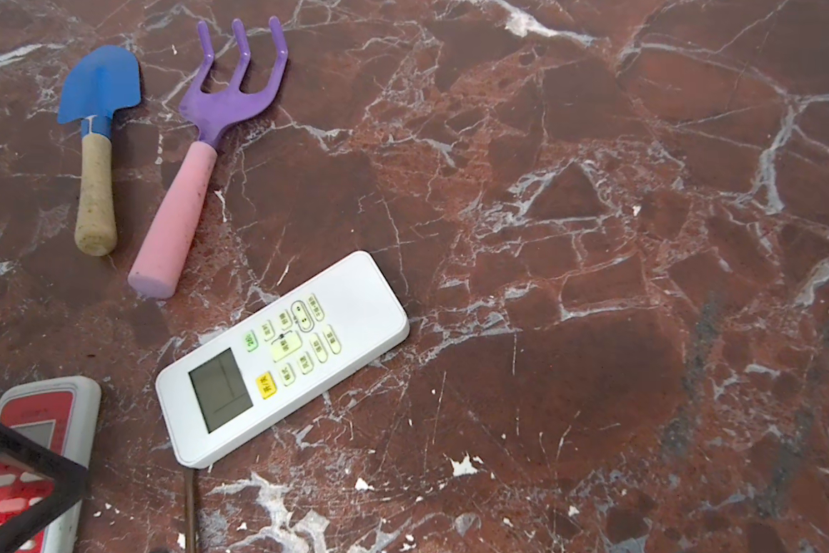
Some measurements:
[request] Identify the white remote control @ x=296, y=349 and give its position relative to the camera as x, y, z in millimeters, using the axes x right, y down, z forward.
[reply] (-61, 25, 251)
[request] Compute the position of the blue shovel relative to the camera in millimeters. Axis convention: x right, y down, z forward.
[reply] (-244, -154, 377)
